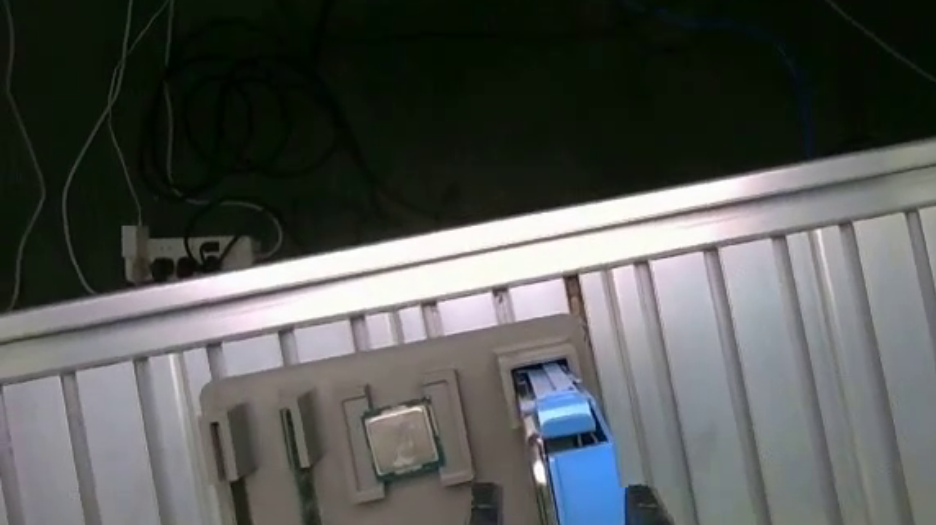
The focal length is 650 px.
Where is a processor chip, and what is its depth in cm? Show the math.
Location: (401, 435)
Opposite edges: (394, 405), (411, 475)
Size in pixels = sqrt((411 - 394)**2 + (475 - 405)**2) = 72 px
Actual size ~ 3.7 cm
Depth = focal length * actual size / size in pixels = 650 * 3.7 / 72 = 33.4 cm
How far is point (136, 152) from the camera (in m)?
1.16
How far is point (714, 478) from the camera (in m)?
0.35
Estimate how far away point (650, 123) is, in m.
1.20
